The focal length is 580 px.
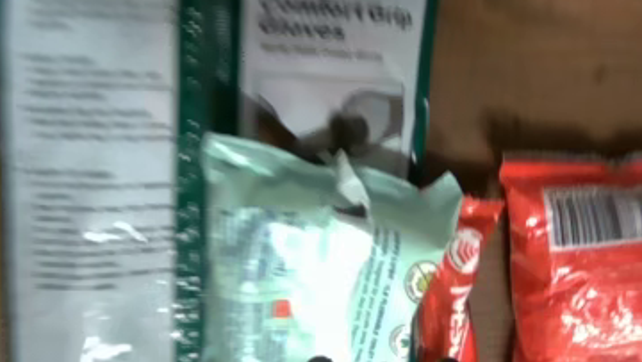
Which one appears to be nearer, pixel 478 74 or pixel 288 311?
pixel 288 311

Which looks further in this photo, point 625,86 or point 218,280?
point 625,86

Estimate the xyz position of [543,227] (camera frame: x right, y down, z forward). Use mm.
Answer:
(73, 15, 184)

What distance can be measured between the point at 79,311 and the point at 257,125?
0.083 meters

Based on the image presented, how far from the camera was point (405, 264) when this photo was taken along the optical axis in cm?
17.3

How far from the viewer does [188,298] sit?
0.193 m

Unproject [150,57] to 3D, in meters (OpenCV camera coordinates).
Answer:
(-0.051, -0.037, 0.182)

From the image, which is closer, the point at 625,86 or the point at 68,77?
the point at 68,77

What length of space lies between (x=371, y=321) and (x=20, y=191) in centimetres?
11.6

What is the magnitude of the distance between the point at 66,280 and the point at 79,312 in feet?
0.037

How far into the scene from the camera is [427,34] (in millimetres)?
196

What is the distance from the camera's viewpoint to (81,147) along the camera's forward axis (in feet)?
0.608

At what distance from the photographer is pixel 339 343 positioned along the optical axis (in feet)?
0.580

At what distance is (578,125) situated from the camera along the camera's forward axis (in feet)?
0.695

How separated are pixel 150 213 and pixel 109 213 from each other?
1.2cm

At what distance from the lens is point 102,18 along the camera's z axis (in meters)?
0.181

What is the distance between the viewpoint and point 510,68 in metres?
0.206

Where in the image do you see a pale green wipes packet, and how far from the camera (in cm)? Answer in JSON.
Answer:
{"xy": [311, 273], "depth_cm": 17.0}
